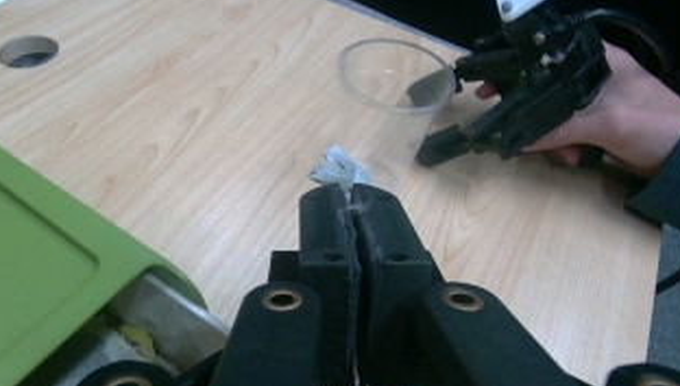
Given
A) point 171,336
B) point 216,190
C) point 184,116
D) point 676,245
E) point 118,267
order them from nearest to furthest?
point 118,267, point 171,336, point 216,190, point 184,116, point 676,245

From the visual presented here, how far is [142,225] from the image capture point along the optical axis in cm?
29.7

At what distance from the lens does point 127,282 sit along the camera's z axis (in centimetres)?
13.3

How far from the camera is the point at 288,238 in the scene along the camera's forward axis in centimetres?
30.5

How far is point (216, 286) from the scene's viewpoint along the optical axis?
27.6 cm

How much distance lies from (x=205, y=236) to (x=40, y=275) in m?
0.164

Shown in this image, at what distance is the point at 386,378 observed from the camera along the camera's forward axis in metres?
0.084

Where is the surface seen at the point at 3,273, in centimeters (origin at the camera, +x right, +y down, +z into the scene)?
(-10.1, 2.4, 13.2)

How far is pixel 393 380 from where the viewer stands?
0.278 feet

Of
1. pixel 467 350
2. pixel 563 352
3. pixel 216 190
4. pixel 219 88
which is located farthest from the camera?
pixel 219 88

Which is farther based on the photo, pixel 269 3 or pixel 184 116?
pixel 269 3

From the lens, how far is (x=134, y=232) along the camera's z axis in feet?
0.960

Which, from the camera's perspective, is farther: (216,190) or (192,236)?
(216,190)

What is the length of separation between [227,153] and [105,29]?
20.1 cm

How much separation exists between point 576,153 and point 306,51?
0.806 ft

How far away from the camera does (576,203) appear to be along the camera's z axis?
14.41 inches

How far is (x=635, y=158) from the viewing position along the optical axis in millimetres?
340

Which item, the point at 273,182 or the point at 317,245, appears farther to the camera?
the point at 273,182

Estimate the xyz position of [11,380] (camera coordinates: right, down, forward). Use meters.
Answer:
(-0.083, 0.047, 0.110)

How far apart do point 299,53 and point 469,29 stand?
3.114 feet

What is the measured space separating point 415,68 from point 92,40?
29.7 centimetres

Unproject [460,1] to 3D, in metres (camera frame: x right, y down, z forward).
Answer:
(0.301, -0.482, 1.233)

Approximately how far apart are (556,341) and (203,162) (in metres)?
0.258
